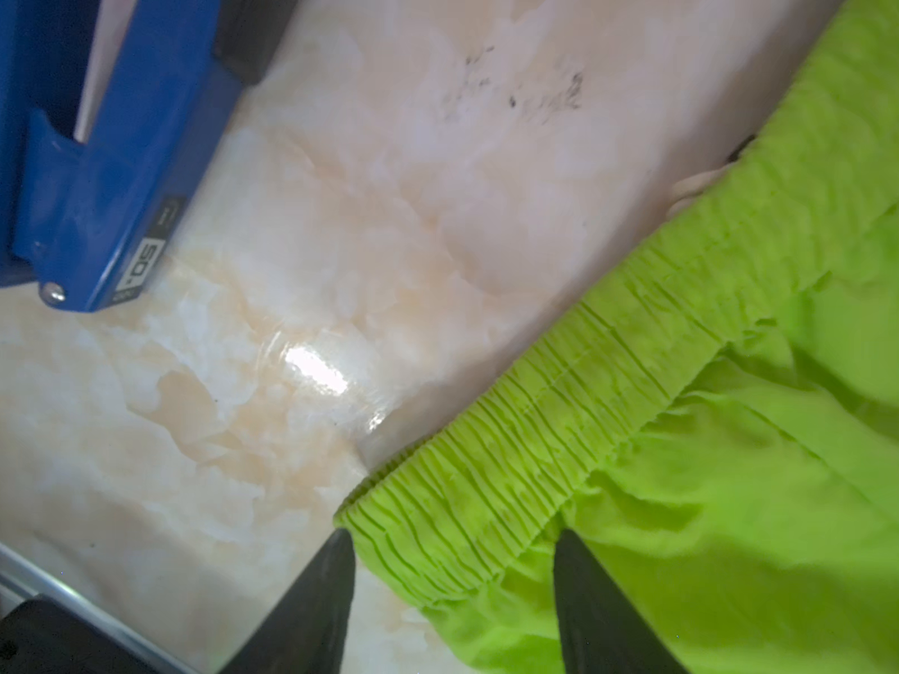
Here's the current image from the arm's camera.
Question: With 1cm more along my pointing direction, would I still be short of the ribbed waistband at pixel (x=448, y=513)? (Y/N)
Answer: Y

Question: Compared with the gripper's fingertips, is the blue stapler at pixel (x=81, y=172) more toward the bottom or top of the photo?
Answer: top

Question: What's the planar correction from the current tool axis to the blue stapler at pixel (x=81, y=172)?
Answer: left by 10.4cm, then up by 7.9cm

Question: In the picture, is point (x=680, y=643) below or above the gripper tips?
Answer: below

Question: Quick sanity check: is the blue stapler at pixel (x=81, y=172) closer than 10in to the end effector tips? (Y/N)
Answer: Y

